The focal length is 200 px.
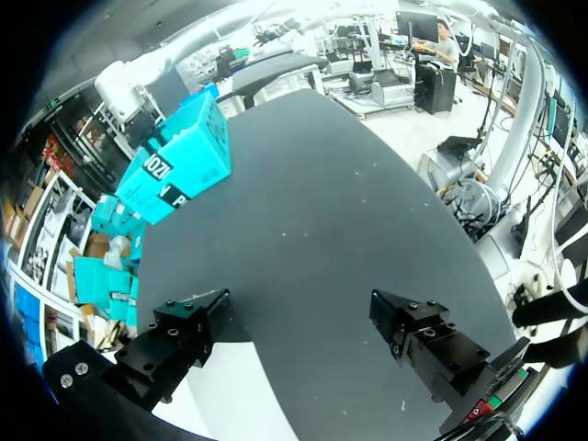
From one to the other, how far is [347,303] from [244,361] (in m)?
0.17

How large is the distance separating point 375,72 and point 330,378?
2208 millimetres

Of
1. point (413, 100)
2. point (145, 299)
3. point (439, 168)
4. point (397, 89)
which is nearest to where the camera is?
point (145, 299)

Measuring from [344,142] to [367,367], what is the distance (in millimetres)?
417

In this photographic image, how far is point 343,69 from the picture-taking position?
2.30 meters

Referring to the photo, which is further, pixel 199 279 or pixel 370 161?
pixel 370 161

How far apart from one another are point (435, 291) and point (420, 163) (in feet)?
3.26

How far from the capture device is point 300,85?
2.33m

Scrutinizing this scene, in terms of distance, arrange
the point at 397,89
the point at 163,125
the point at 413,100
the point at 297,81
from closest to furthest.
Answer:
the point at 163,125, the point at 397,89, the point at 413,100, the point at 297,81

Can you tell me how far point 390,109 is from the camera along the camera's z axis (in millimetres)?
1617

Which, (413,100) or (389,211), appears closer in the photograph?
(389,211)

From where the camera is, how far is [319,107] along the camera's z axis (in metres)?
0.52

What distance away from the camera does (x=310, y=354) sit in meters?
0.21

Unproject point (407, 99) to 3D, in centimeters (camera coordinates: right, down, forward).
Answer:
(115.3, -136.9, 152.8)

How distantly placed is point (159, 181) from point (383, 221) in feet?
1.53

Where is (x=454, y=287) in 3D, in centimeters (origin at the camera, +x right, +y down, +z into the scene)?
(21.3, 8.4, 19.7)

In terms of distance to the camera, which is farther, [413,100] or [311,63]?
[413,100]

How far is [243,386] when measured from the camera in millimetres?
196

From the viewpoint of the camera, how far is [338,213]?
30.5cm

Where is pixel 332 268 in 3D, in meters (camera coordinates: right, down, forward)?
(0.044, 0.059, 0.262)

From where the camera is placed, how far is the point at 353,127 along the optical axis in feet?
1.38

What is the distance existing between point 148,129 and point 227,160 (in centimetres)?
27.6

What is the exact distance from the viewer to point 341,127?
0.43m
